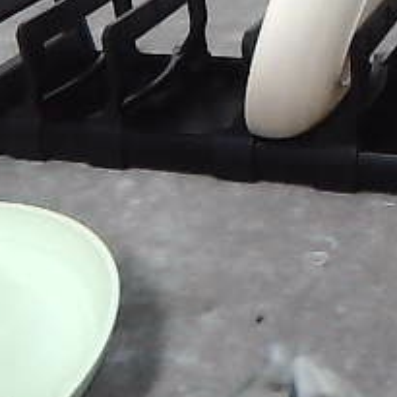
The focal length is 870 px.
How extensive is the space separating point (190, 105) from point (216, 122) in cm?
3.1

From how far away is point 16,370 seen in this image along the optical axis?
1.129 ft

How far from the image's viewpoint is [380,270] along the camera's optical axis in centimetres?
35.8

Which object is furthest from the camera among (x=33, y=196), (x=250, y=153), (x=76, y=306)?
(x=33, y=196)

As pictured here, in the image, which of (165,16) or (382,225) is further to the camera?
(165,16)

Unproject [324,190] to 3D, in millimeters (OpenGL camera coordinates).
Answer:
(61, 4, -420)

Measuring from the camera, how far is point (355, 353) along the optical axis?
12.52 inches

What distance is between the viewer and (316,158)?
416 millimetres

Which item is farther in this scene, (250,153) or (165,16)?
(165,16)

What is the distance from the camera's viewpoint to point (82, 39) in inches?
20.58

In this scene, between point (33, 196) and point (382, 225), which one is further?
point (33, 196)

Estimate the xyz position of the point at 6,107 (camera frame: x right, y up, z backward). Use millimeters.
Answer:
(-107, 51, -509)

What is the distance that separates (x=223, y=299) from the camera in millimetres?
362

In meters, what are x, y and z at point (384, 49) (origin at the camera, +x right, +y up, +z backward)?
(0.104, 0.084, -0.481)

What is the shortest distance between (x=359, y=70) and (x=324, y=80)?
1.31 inches

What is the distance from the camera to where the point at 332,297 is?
1.146 feet

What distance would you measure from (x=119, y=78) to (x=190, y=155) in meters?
0.056

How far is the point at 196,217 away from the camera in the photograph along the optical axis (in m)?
0.419

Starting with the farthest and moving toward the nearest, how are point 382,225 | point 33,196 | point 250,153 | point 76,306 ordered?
point 33,196 → point 250,153 → point 382,225 → point 76,306

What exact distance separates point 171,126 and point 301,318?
185 mm

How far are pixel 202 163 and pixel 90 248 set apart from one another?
0.339 ft

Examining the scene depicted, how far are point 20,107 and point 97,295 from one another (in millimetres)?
194

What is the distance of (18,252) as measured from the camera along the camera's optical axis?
15.50 inches
